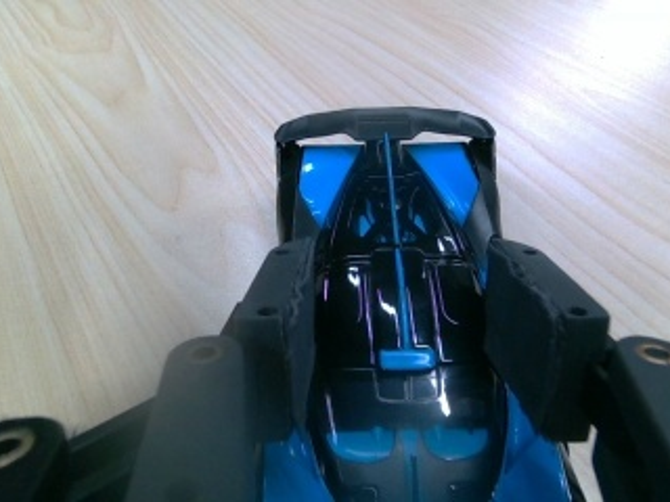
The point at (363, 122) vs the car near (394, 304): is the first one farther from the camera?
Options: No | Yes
Yes
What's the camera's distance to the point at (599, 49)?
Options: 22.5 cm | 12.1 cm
22.5 cm
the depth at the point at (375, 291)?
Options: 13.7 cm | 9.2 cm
9.2 cm
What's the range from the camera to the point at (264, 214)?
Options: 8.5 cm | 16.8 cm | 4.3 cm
16.8 cm
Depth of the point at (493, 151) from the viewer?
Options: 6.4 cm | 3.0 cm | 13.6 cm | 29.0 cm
13.6 cm
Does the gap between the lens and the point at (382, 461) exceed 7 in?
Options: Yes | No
No
